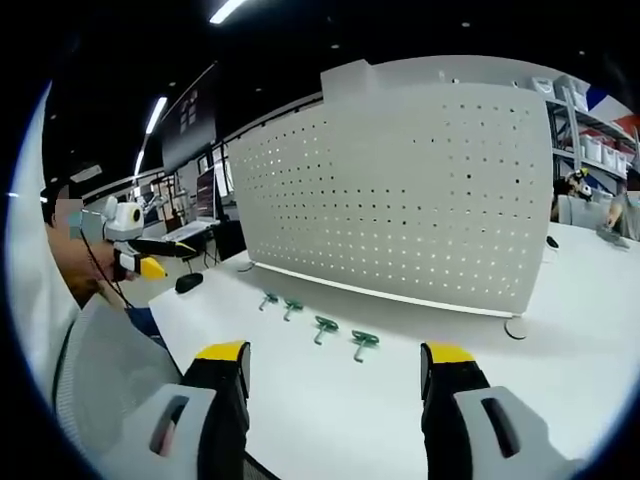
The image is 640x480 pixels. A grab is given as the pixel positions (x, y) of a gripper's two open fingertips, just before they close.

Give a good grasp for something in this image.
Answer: [[304, 336], [338, 317]]

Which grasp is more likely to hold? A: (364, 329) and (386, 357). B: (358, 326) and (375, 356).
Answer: B

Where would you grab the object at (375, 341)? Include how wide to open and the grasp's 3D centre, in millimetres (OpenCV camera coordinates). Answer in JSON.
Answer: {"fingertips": [[346, 340], [383, 342]], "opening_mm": 57, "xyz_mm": [50, 144, 293]}

